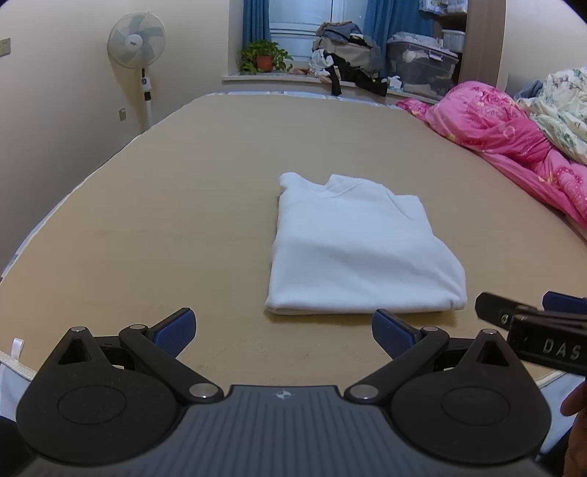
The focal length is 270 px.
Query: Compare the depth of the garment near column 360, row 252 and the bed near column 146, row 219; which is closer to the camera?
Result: garment
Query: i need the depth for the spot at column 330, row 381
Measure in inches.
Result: 9.4
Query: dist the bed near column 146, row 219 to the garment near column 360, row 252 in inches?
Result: 13.7
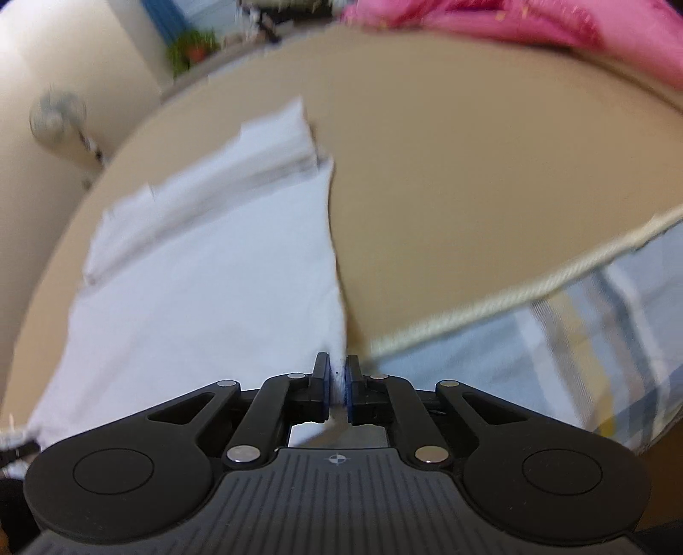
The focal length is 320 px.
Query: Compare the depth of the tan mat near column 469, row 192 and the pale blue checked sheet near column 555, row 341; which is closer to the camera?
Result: pale blue checked sheet
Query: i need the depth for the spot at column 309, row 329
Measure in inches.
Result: 9.5
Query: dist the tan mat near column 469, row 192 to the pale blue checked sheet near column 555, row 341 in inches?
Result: 6.6
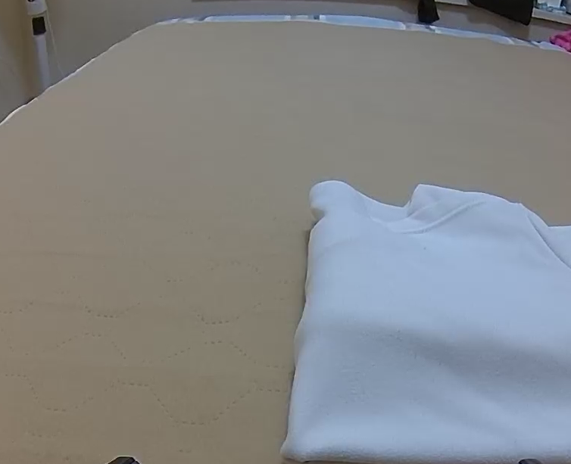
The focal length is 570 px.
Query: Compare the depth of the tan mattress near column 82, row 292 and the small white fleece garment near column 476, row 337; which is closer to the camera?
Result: small white fleece garment
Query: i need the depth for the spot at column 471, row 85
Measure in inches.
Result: 39.1
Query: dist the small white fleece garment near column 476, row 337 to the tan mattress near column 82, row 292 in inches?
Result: 11.7
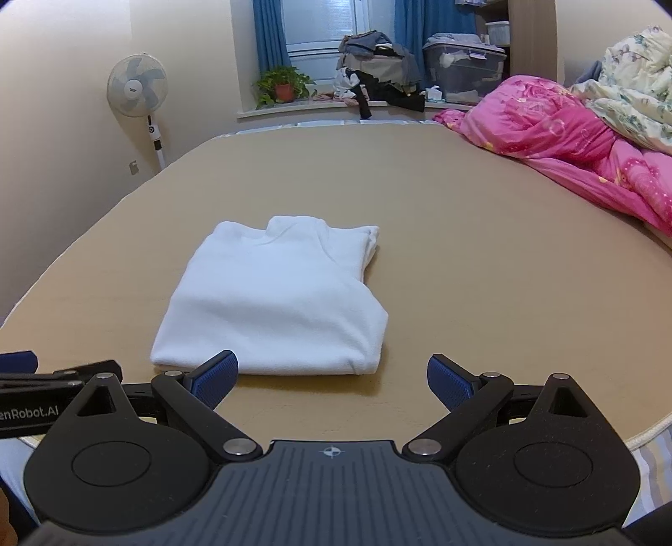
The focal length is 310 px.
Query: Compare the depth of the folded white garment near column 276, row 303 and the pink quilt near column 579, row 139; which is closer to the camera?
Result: folded white garment
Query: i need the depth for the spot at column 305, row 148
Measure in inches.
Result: 40.8
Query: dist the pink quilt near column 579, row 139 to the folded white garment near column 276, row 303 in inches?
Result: 41.0
